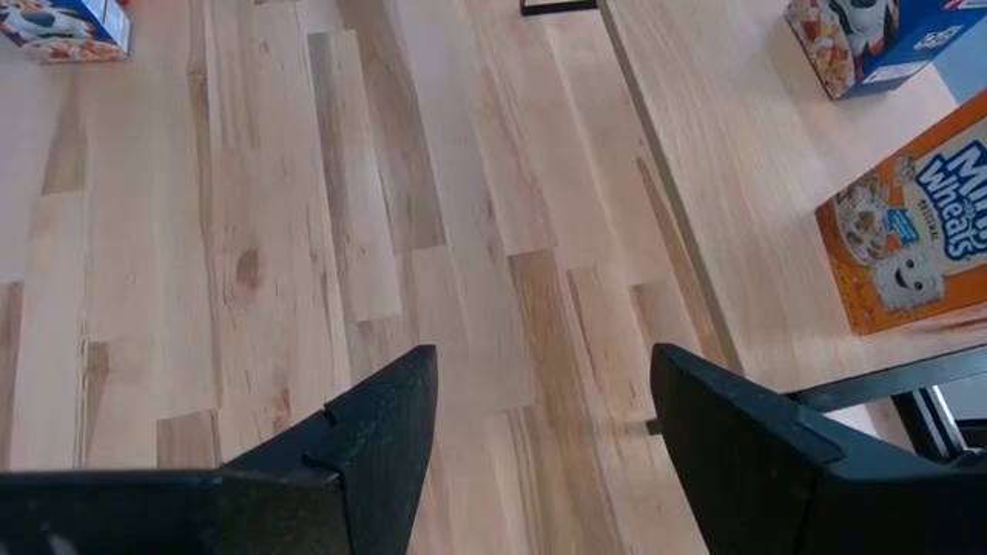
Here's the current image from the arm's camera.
Lining up with the orange cereal box seen at <902, 222> — what's the left/right and up/down move for the gripper in cm? Leave out the unit. Positive means right and up.
=> [16, 0]
Lining up with the blue box seen at <872, 40> — what's the left/right and up/down move for the gripper in cm? Leave out the unit. Positive means right and up.
=> [18, 8]
fingertips to the orange cereal box seen at <902, 222>, forward component along the gripper's pointing direction only in cm? Leave out the unit.
=> 12
